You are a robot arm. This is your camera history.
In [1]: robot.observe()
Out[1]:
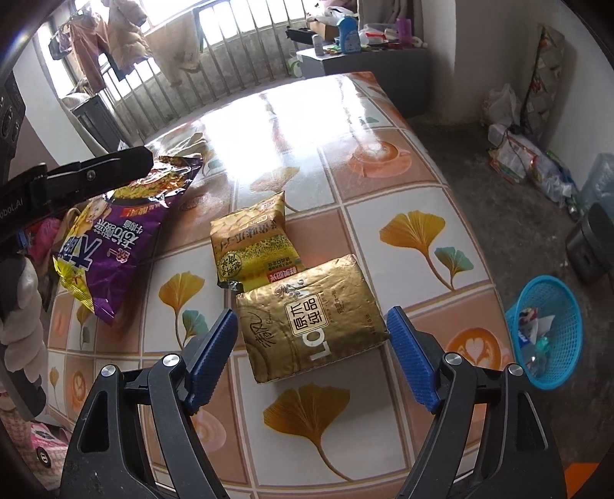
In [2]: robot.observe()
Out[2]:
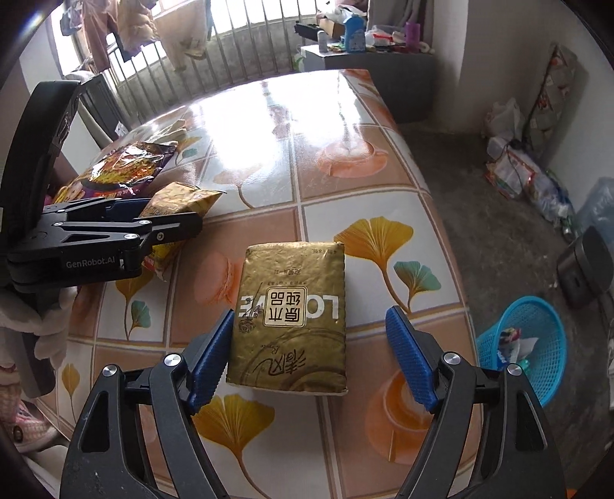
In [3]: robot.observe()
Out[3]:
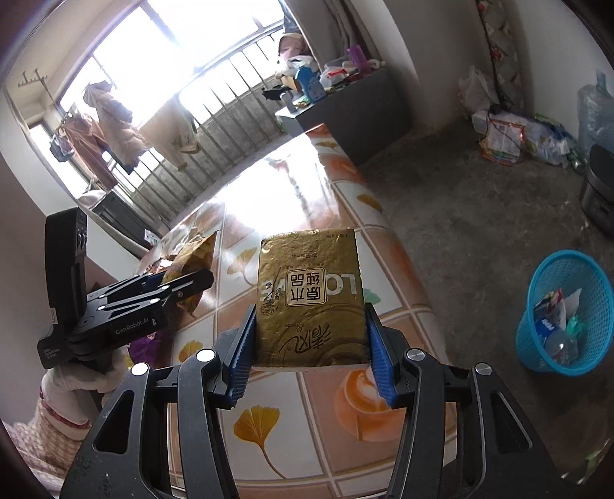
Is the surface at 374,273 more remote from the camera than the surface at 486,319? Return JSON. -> {"result": false}
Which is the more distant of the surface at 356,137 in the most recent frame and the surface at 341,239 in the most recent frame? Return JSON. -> {"result": "surface at 356,137 in the most recent frame"}
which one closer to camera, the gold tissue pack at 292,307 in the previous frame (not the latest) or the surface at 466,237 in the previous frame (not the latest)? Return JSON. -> {"result": "gold tissue pack at 292,307 in the previous frame (not the latest)"}
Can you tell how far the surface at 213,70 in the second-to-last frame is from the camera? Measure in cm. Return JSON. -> {"result_cm": 160.6}
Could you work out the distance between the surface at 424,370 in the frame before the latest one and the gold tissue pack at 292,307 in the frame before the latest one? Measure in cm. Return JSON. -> {"result_cm": 6.0}
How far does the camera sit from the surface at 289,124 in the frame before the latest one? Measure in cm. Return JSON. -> {"result_cm": 24.0}
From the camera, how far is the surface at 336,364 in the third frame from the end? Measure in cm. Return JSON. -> {"result_cm": 13.7}
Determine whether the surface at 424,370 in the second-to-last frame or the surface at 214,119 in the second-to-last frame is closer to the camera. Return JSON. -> {"result": "surface at 424,370 in the second-to-last frame"}
